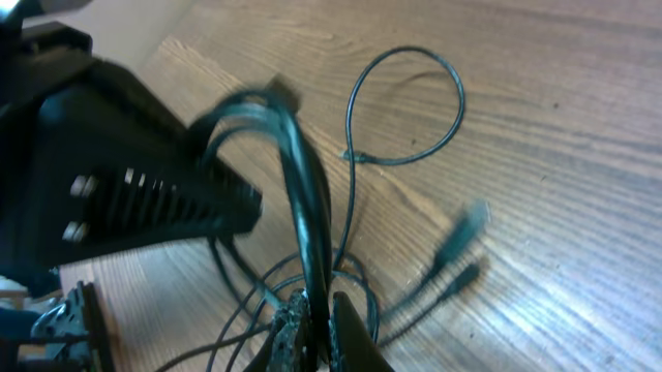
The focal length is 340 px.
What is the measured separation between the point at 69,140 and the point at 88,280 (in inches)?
19.88

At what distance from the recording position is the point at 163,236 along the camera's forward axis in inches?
5.17

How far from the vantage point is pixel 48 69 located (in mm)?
104

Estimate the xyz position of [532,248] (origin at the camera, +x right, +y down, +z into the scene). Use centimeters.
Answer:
(14.6, 4.6, 23.9)

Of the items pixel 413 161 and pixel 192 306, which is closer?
pixel 413 161

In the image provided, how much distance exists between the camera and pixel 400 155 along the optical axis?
32.3 cm

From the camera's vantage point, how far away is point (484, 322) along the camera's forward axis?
234 millimetres

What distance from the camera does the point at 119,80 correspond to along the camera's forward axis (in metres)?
0.123

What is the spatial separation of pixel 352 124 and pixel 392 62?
86 mm

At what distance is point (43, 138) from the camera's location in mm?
93

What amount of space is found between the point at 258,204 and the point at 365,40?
1.107 feet

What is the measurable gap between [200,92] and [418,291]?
47.6 centimetres

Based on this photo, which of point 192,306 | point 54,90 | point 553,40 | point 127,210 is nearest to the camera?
point 54,90

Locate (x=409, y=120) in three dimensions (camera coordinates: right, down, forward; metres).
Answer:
(0.081, -0.064, 0.335)

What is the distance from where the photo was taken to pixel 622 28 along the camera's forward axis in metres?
0.272

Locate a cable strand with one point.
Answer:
(305,176)

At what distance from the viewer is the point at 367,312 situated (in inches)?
10.87

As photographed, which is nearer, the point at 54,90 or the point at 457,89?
the point at 54,90
